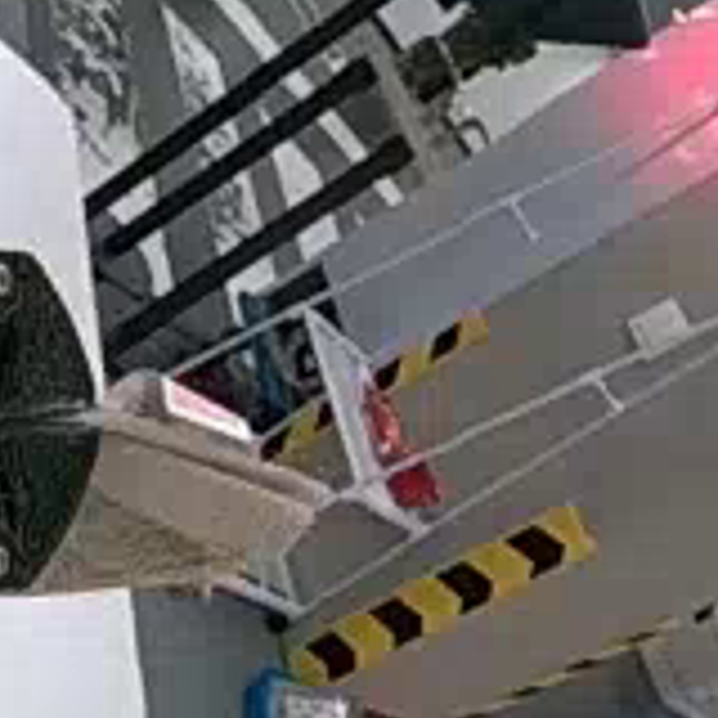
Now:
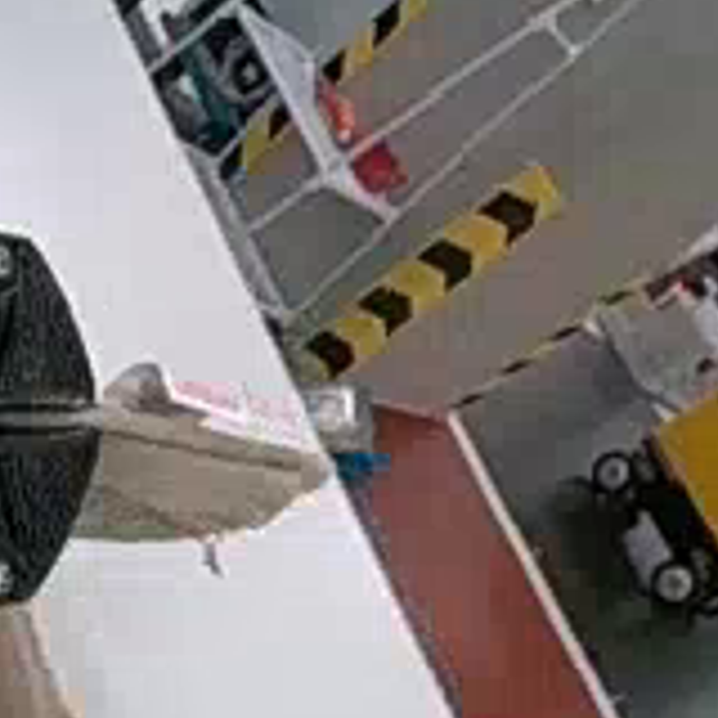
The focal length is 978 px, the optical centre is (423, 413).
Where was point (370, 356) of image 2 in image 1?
[371, 666]
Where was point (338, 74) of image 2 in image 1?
[392, 380]
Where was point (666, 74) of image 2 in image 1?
[710, 443]
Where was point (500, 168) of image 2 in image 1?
[534, 503]
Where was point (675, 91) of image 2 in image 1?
[717, 462]
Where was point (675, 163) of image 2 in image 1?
[712, 524]
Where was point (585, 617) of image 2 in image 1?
out of view
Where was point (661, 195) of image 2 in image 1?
[696, 551]
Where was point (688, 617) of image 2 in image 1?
out of view
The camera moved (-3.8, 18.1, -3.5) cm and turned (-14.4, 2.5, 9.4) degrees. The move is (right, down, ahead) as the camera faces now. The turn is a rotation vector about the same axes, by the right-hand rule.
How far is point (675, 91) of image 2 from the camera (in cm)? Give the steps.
Same point in image 1: (717, 462)
Lens distortion: small
Corrected for the turn = (717, 462) rotated by (14.4, -2.5, -9.4) degrees = (662, 169)
Parallax in y = 169 - 91 = 78 px
Pixels from centre = 169 - 413 = -244 px
Depth = (focal length · move down - pixels from centre · move ahead) / parallax = (978 · 18.1 - (-244) · (-3.5)) / 78 = (17701.8 - 854) / 78 = 16847.8 / 78 = 216.0 cm
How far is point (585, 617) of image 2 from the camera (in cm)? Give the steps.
Same point in image 1: out of view, so can't triangulate
Depth ≈ 328.1 cm
